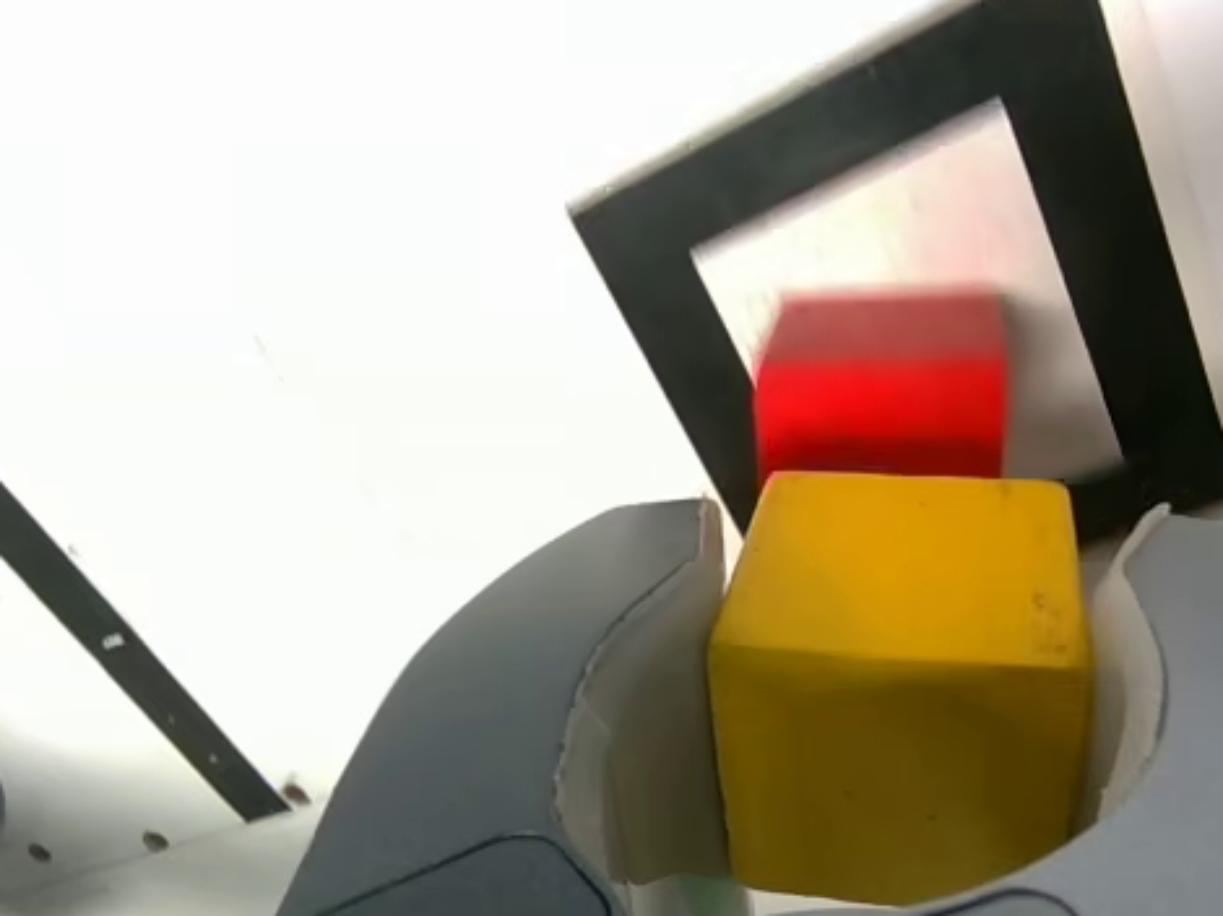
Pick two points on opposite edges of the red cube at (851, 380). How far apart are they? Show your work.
Actual size ≈ 4.0 cm
Opposite edges: (753, 382), (1010, 379)
Apparent size = √((1010 − 753)² + (382 − 379)²) = 257 px
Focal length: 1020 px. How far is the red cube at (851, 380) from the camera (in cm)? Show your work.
Depth = focal length × actual size / apparent size = 1020 × 4.0 / 257 = 15.9 cm
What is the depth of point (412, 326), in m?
0.213
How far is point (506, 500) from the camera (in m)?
0.232
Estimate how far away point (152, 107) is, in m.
0.198
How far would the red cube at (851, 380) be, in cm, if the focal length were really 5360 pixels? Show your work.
Depth = focal length × actual size / apparent size = 5360 × 4.0 / 257 = 83.4 cm
